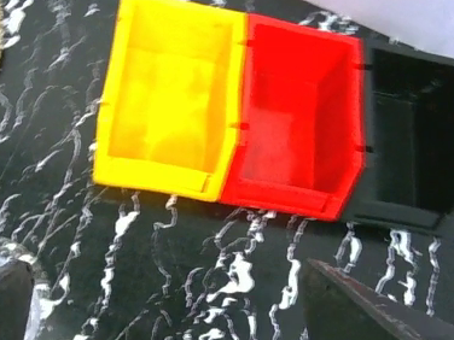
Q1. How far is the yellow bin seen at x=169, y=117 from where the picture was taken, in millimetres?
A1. approx. 502 millimetres

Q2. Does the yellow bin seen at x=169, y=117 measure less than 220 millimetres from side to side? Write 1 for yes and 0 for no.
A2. 1

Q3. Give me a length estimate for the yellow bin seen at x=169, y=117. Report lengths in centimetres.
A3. approx. 18.4 centimetres

